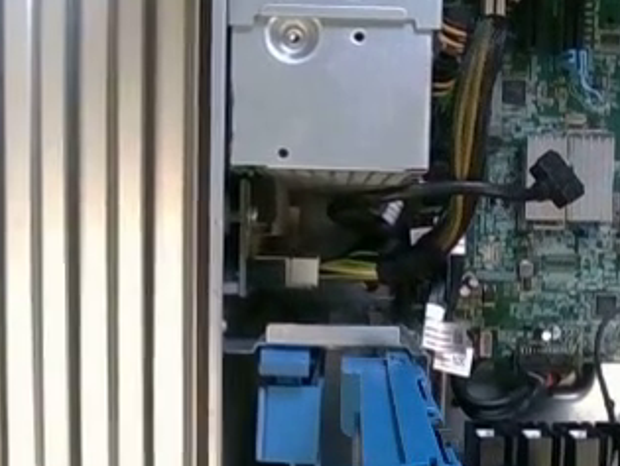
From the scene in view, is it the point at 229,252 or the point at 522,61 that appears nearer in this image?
the point at 229,252

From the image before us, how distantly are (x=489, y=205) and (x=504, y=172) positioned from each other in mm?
19

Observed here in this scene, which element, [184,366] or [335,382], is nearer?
[335,382]

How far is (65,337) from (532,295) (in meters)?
0.250

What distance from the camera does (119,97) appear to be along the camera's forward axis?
42.2 centimetres

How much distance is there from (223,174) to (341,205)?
97 millimetres

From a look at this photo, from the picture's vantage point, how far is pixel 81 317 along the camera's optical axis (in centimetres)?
42.2

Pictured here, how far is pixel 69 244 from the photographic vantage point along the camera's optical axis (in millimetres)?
422

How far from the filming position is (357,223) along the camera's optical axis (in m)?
0.380

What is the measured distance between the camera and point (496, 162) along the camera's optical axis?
395mm

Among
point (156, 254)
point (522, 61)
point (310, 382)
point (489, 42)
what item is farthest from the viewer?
point (156, 254)

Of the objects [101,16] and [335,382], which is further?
[101,16]

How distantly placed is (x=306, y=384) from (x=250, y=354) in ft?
0.070

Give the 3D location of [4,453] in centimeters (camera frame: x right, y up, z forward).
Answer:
(-16.8, -12.2, 42.5)

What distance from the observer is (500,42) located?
31.7 cm

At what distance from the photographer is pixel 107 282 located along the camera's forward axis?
0.421m

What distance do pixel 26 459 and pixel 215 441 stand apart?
0.737 ft

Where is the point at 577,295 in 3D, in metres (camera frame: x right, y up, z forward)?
(0.139, -0.033, 0.394)

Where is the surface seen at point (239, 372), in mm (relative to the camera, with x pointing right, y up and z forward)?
(-24, -49, 266)

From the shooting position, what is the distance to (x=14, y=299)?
0.424 m

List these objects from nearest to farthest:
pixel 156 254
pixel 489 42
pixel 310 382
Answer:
pixel 310 382 < pixel 489 42 < pixel 156 254

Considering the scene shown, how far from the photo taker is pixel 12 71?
16.69 inches

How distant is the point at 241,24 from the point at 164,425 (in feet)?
0.811
